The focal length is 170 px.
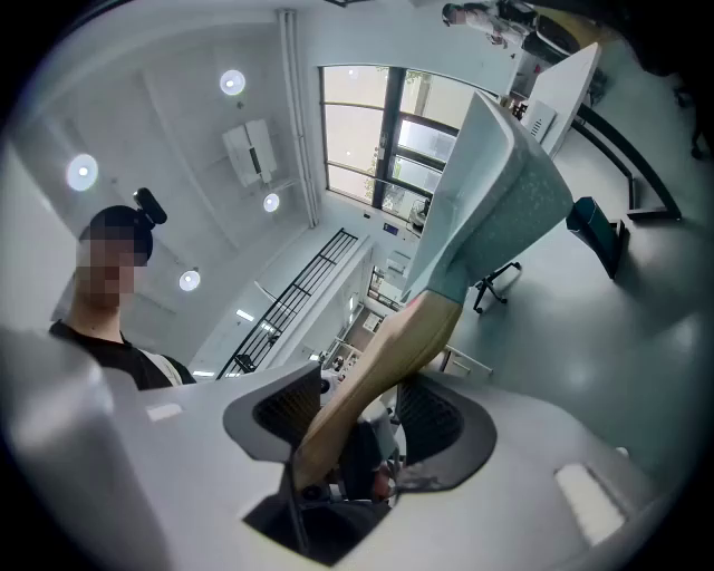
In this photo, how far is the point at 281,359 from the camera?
3961 millimetres

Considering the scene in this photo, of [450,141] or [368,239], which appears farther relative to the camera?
[368,239]

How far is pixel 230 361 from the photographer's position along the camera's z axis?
12.141 feet

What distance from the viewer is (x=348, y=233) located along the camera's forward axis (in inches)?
221.62

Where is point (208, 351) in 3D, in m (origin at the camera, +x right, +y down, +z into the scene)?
(-4.429, 2.036, 3.765)

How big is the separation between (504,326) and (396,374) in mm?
1642

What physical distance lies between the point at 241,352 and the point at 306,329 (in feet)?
6.897

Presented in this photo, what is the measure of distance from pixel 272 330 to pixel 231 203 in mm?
3545

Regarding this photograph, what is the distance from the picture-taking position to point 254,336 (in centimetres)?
426.3

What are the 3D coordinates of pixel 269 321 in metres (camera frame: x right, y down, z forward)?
(-2.535, 1.109, 4.394)

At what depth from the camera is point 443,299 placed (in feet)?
0.218

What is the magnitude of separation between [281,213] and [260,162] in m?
1.838

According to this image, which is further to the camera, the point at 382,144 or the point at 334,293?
the point at 334,293

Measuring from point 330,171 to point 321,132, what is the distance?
1128 mm

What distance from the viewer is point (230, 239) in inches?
146.83

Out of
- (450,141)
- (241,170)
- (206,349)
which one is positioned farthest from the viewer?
(206,349)

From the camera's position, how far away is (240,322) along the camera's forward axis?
4284 mm

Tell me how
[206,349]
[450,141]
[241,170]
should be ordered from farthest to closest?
[206,349] → [241,170] → [450,141]

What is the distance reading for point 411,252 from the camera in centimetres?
490.4

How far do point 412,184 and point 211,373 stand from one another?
7.493 m

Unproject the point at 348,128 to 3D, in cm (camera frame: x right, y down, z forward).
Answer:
(-23.6, -361.1, 312.9)

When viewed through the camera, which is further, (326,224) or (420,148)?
(326,224)

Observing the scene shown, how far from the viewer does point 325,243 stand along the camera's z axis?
5.352 metres
